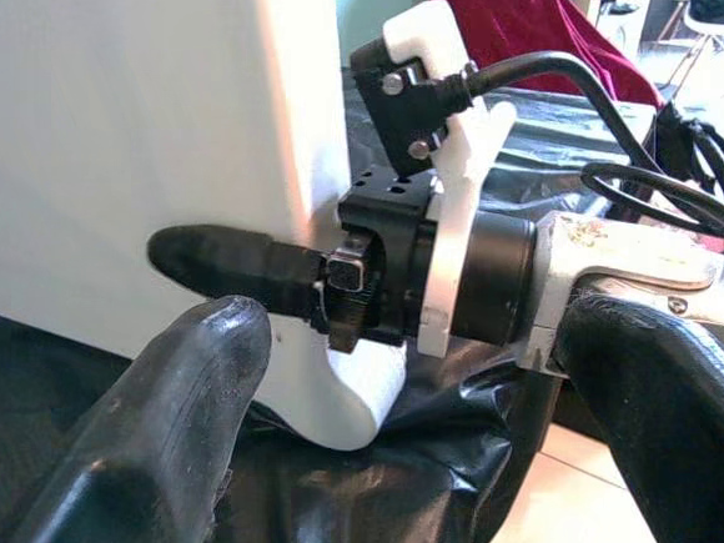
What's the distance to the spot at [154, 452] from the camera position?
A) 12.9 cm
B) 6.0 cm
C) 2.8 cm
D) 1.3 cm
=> B)
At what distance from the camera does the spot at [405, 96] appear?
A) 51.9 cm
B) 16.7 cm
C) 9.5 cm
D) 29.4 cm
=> B)
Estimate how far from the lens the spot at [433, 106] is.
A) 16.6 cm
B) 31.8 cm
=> A)
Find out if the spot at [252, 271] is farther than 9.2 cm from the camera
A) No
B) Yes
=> B)
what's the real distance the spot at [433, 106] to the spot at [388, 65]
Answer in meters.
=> 0.020 m.
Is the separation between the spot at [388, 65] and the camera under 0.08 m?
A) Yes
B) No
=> B)
